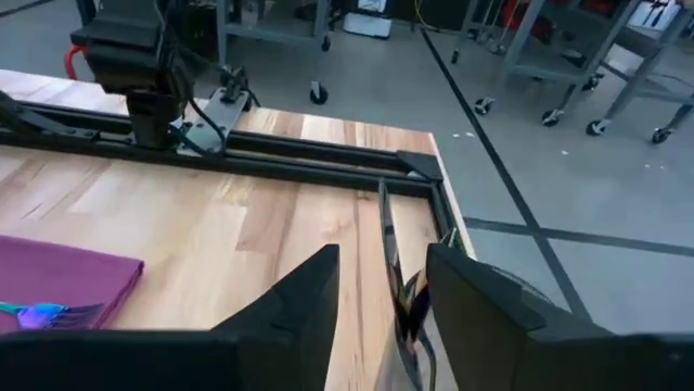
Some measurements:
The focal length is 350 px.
Need depth of the fork @ x=45, y=315 from the camera. Report lengths in m. Roughly is fine.
0.26

Could you tell me the side and height adjustment to line the gripper up with the fork @ x=45, y=315? Report lengths in m. Roughly is fine.
0.24 left; 0.12 down

